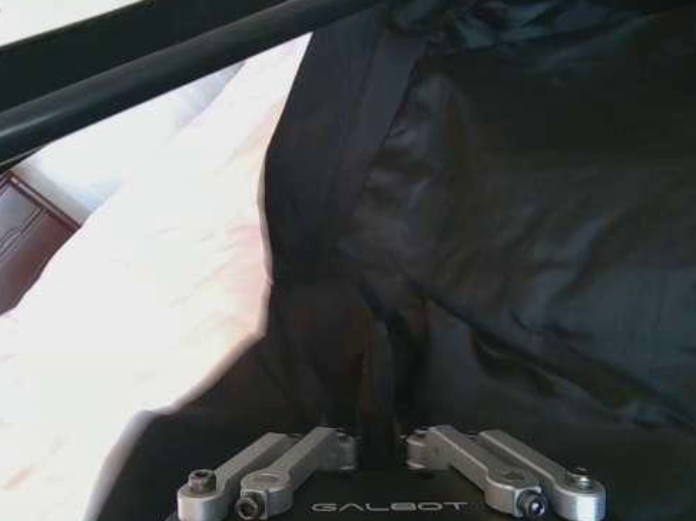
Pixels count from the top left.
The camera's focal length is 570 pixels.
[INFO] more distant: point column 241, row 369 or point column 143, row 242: point column 143, row 242
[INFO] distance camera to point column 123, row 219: 98.0 centimeters
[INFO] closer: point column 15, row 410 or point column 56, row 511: point column 56, row 511
